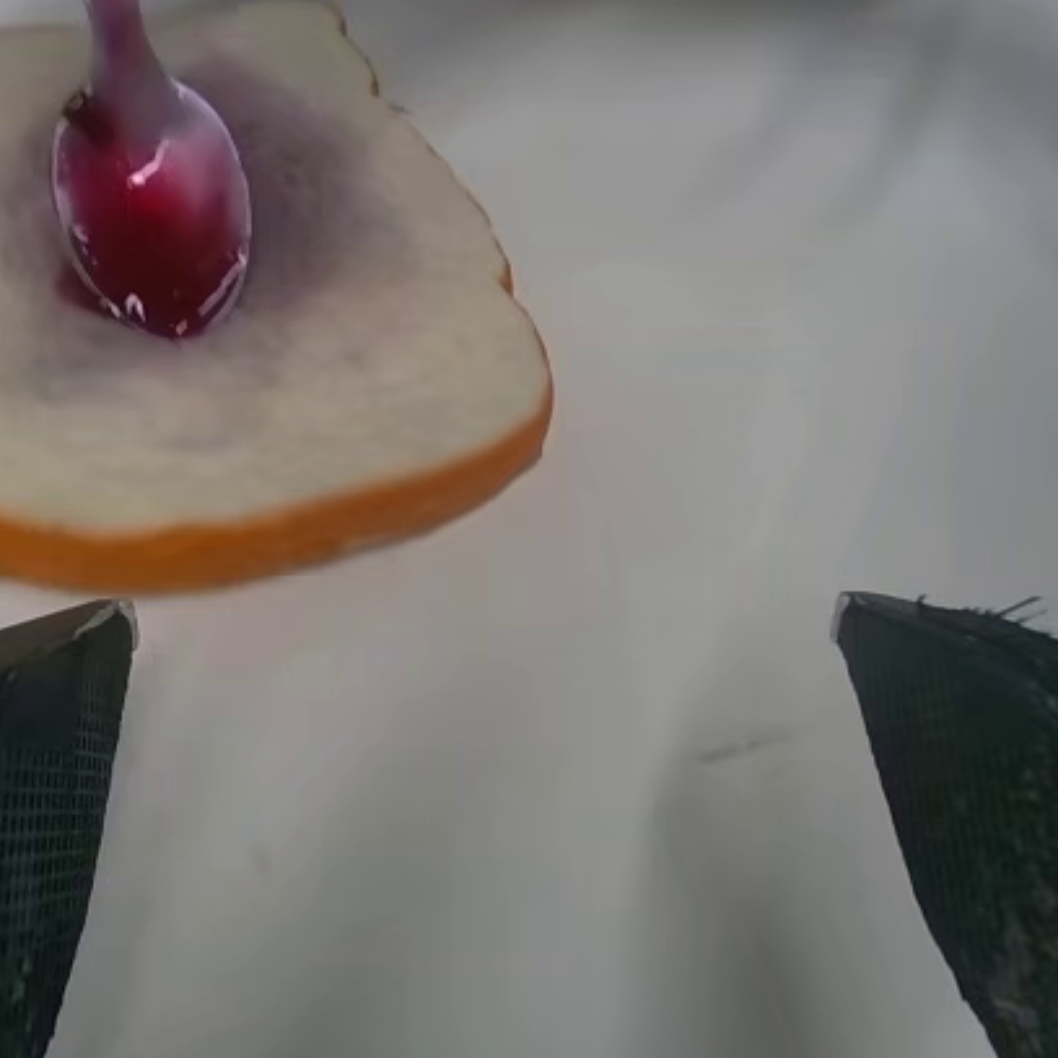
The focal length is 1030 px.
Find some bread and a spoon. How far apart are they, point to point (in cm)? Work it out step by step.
Bread: pixel (366, 398), depth ~ 14.6 cm
Spoon: pixel (149, 172), depth ~ 14.4 cm
Offset across the image ~ 4.4 cm
Depth offset = 14.6 - 14.4 = 0.2 cm
Total distance = sqrt(offset across the image**2 + depth offset**2) = sqrt(4.4**2 + 0.2**2) = 4.4 cm
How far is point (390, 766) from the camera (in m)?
0.12
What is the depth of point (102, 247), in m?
0.15
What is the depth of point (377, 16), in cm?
23.4
